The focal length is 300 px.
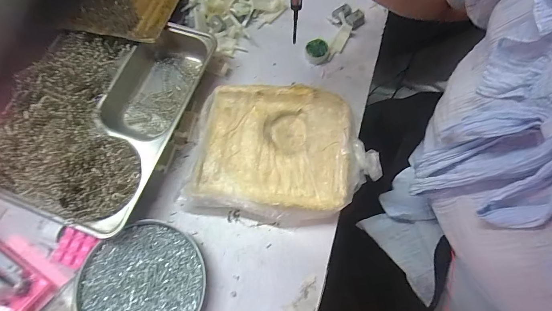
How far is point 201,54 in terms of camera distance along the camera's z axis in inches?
16.83

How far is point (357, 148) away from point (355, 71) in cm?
13.3

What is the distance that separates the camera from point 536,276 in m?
0.212

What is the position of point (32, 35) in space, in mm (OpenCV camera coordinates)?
(-367, -180, 455)

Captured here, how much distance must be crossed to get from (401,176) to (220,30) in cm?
33.4

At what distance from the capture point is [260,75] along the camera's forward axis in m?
0.437

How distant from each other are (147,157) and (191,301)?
0.168m

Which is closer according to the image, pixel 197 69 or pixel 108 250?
pixel 108 250

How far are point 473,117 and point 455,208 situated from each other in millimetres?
85

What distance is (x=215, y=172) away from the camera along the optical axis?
1.176 feet

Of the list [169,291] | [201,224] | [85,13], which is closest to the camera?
[169,291]

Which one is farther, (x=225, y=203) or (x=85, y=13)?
(x=85, y=13)

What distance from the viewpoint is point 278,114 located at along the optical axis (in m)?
0.386

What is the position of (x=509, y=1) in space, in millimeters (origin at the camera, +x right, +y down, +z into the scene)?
(190, -125, 246)

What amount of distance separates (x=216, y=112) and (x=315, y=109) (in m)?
0.126

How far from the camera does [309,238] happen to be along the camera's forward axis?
0.356 metres

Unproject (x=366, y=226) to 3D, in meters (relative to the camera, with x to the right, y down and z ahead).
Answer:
(0.130, 0.103, 0.435)

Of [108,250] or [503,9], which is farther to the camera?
[108,250]

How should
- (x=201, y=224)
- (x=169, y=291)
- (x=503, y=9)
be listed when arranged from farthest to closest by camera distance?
1. (x=201, y=224)
2. (x=169, y=291)
3. (x=503, y=9)

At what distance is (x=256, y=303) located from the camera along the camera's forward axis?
1.098 ft

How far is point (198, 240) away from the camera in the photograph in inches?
14.13

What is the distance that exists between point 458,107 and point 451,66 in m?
0.732

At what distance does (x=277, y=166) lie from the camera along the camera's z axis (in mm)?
360
